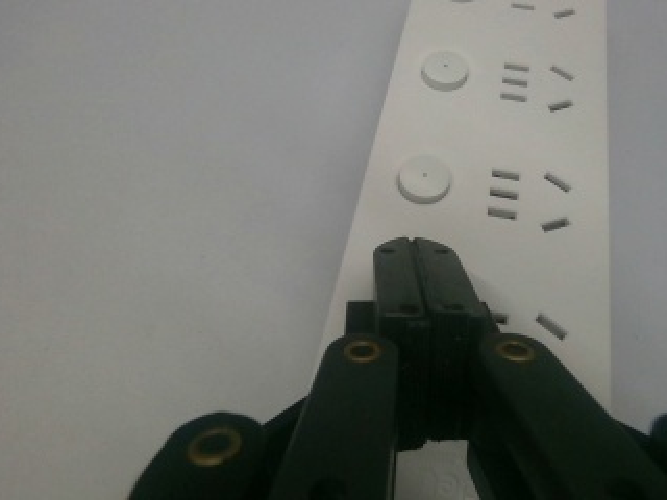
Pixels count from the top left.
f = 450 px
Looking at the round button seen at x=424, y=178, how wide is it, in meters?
0.015 m.
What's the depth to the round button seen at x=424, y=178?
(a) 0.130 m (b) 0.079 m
(a) 0.130 m
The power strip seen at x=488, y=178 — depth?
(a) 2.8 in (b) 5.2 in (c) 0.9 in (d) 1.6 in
(b) 5.2 in
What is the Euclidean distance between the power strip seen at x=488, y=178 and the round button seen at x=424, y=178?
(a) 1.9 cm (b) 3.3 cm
(a) 1.9 cm
